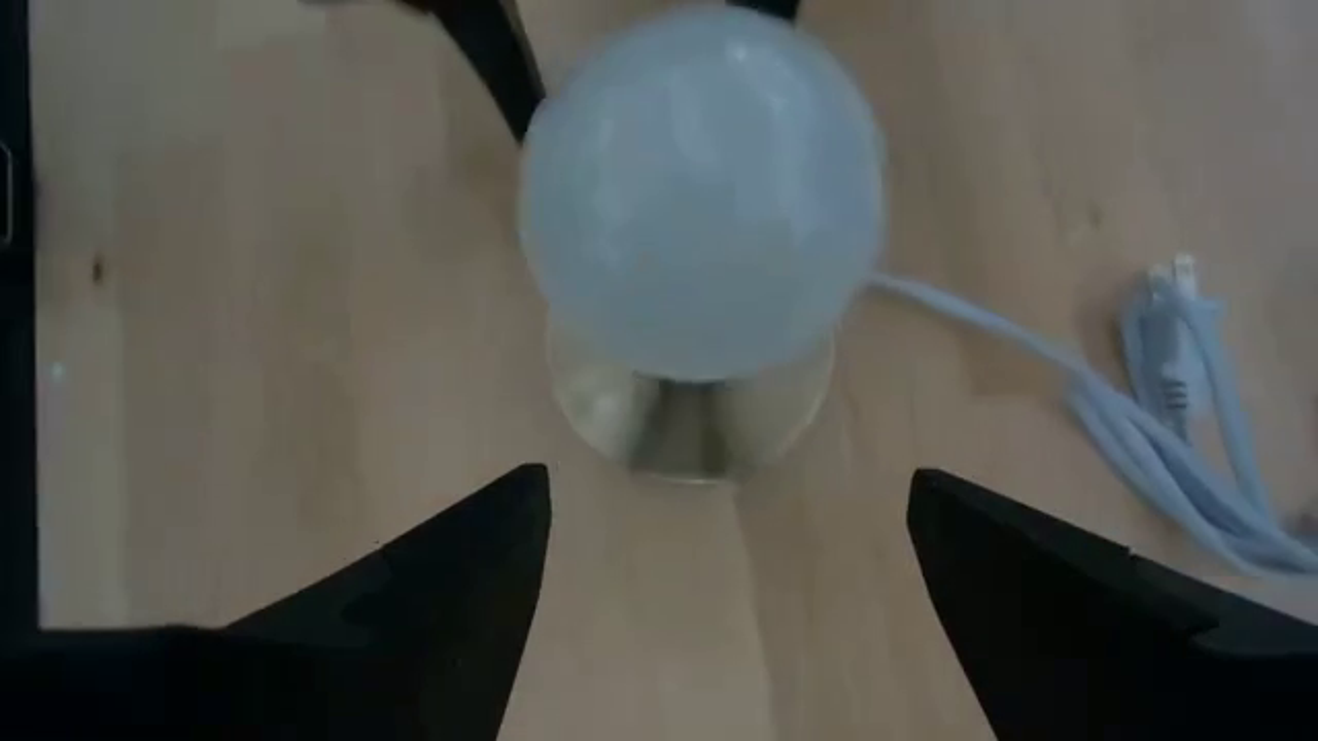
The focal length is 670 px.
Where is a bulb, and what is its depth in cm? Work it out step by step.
Pixel: (703, 196)
Endpoints: (519, 193), (882, 193)
Size in the image = 882 - 519 = 363 px
True size ≈ 5.6 cm
Distance from the camera = focal length · true size / size in the image = 670 · 5.6 / 363 = 10.3 cm
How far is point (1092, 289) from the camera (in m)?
0.236
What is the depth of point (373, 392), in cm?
23.8
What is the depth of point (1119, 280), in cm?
23.6
